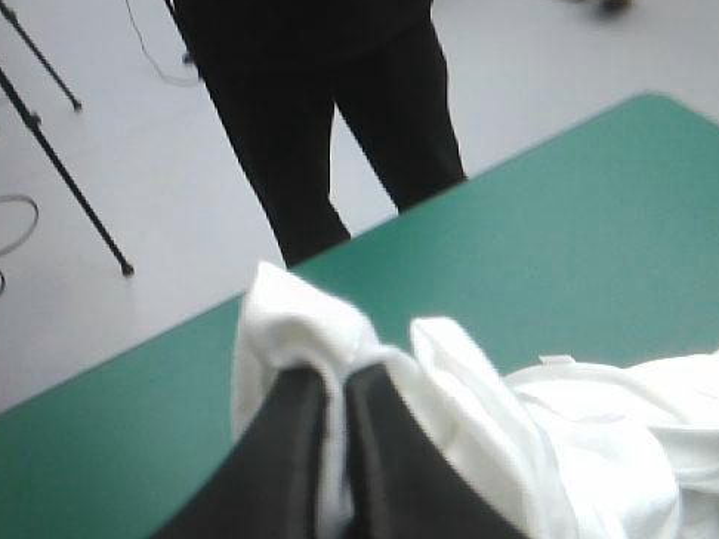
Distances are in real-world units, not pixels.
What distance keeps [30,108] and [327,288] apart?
2.13 m

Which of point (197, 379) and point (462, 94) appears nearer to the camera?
point (197, 379)

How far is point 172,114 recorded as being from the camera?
239.7cm

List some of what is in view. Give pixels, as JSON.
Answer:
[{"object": "cover", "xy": [613, 470]}, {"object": "T-shirt", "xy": [576, 449]}]

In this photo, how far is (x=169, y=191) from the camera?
2121mm

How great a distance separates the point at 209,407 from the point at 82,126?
1973mm

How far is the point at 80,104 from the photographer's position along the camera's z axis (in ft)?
8.13

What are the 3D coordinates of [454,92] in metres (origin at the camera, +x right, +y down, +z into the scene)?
(0.311, -0.577, 2.362)

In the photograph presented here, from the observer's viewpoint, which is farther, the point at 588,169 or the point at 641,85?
the point at 641,85

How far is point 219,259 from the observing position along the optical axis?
191.6 cm

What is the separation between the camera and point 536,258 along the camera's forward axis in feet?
2.54

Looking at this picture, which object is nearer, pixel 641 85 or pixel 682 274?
pixel 682 274

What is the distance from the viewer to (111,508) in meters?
0.63

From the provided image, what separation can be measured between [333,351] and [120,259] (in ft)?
6.19

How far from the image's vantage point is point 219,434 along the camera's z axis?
670 millimetres

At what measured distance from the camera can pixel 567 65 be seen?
7.903ft

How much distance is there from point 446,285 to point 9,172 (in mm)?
1926

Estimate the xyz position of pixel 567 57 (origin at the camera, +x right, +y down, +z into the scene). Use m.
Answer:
(0.697, -0.715, 2.451)
